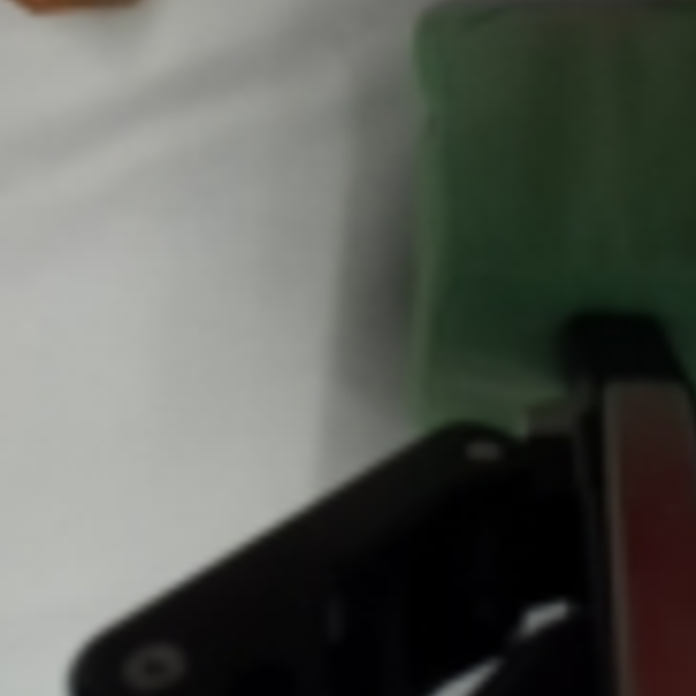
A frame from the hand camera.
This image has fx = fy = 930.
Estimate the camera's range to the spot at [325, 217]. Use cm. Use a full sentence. The spot at [325, 217] is at a depth of 20.3 cm.
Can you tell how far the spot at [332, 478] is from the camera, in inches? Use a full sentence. The spot at [332, 478] is at a depth of 8.8 in.
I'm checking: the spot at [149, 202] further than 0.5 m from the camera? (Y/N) N
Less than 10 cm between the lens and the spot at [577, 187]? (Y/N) N
